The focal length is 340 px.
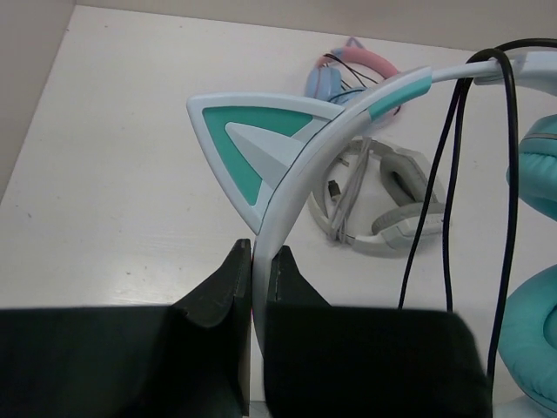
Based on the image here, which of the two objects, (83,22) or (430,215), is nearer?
(430,215)

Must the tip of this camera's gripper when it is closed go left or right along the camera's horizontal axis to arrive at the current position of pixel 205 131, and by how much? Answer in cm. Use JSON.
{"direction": "left", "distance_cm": 1.8}

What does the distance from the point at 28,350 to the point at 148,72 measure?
704 millimetres

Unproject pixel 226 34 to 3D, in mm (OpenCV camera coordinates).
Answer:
(-106, -363, 694)

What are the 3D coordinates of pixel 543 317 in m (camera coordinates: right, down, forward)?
(0.124, 0.049, 0.158)

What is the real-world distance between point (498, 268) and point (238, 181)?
1.947ft

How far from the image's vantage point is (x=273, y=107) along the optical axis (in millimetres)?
112

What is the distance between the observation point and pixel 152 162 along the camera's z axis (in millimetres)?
574

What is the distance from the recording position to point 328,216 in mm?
560

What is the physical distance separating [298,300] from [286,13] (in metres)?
0.732

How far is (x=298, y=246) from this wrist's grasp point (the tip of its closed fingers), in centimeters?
40.0

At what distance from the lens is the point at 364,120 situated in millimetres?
111

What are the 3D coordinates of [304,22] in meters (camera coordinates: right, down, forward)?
(0.053, -0.391, 0.699)

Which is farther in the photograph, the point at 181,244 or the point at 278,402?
the point at 181,244

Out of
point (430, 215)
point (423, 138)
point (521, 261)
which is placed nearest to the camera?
point (430, 215)

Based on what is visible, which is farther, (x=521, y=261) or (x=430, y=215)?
(x=521, y=261)

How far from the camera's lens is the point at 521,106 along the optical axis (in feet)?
2.286

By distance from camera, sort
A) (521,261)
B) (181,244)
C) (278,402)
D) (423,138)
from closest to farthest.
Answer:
1. (278,402)
2. (181,244)
3. (521,261)
4. (423,138)

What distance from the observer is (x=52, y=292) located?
0.485m

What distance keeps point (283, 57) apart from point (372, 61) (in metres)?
0.179

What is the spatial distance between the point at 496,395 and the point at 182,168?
594 millimetres

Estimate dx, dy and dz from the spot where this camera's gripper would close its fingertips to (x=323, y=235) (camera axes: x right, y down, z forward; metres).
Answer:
(0.079, 0.021, 0.406)

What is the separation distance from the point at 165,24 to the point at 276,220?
0.722m

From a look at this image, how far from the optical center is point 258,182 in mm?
119

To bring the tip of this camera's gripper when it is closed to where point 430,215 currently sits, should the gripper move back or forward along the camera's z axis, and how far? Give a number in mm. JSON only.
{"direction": "forward", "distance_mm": 335}

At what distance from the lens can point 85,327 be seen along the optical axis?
34 millimetres

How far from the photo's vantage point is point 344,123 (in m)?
0.111
